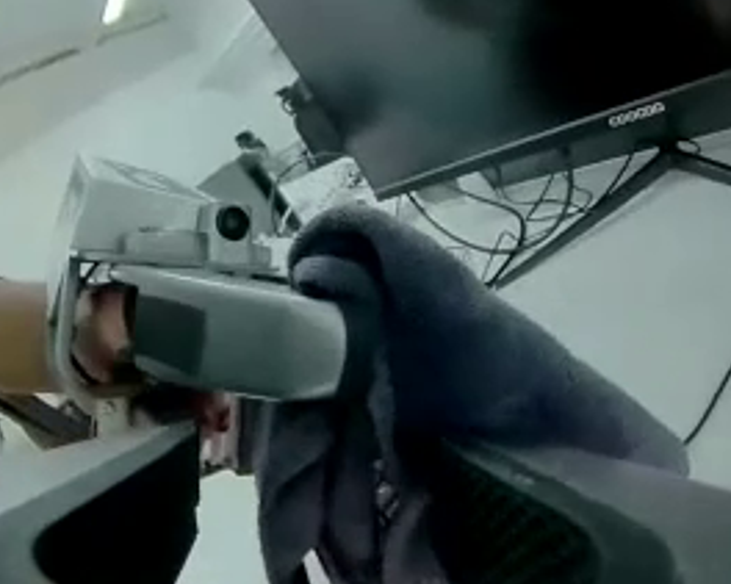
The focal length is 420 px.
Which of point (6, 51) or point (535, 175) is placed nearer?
point (535, 175)

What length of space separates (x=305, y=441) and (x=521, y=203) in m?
0.48

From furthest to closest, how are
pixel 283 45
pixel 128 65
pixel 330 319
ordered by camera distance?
pixel 128 65 → pixel 283 45 → pixel 330 319

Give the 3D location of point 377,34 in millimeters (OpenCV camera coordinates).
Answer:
(17, -241, 348)

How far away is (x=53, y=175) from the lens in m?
3.27

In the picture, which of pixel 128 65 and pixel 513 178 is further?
pixel 128 65

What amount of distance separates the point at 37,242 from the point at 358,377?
4.34 meters

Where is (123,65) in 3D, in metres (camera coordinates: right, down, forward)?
(-2.623, -2.427, 3.641)

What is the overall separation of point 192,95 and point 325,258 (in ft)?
16.12

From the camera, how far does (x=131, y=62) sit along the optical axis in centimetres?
369.2

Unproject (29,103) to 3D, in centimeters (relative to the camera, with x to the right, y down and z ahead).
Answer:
(-334.2, -178.7, 308.7)

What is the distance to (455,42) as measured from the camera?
318mm

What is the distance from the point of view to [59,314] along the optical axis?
140mm

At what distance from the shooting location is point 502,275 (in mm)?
425

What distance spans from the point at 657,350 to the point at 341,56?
0.38 metres

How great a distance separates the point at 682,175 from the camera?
0.35m

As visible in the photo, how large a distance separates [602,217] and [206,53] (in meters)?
4.95

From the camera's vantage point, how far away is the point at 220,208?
0.593 feet

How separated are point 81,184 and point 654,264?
39.6cm

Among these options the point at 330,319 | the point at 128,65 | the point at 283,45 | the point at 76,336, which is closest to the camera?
the point at 330,319

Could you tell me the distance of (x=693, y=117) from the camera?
0.33 metres

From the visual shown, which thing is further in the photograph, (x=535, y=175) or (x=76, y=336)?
(x=535, y=175)

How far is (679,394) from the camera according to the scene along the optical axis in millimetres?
234
